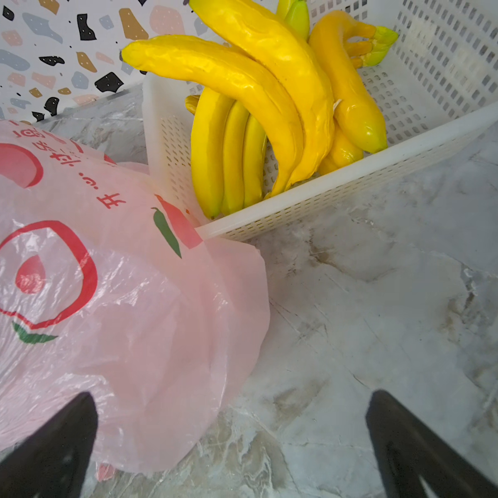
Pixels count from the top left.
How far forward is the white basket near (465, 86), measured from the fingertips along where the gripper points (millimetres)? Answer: About 242 millimetres
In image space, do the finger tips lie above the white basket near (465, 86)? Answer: No
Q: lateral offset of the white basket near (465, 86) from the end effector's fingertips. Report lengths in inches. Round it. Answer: Right by 9 inches
